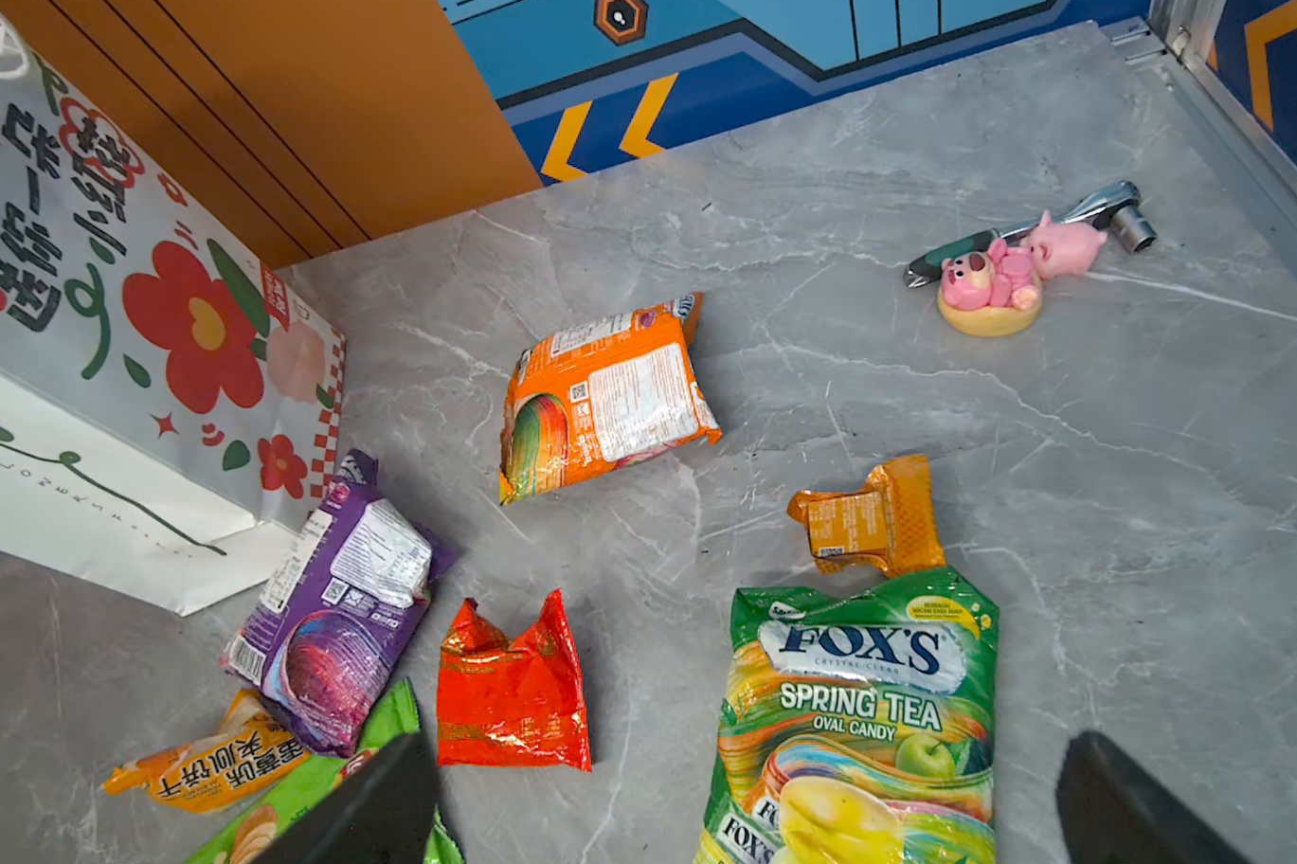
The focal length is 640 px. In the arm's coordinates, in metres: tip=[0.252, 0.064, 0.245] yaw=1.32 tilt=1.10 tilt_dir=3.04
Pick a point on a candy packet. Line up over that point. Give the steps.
Candy packet: pixel (849, 786)
Going straight down, the gripper lands at: (876, 835)
Offset right in the picture ≈ -0.009 m
Offset up in the picture ≈ 0.016 m
Picture right, in the arm's axes = (cos(yaw), sin(yaw)) = (cos(1.32), sin(1.32)) = (0.248, 0.969)
Picture up, in the arm's axes = (-sin(yaw), cos(yaw)) = (-0.969, 0.248)
Move = offset right × picture right + offset up × picture up = -0.009 × (0.248, 0.969) + 0.016 × (-0.969, 0.248) = (-0.018, -0.005) m
New position = tip + move = (0.252, 0.064) + (-0.018, -0.005) = (0.234, 0.059) m
Length of the move = √((-0.018)² + (-0.005)²) = 0.019 m
Lined up before moving (within 0.02 m)? 0.019 < 0.02, so yes
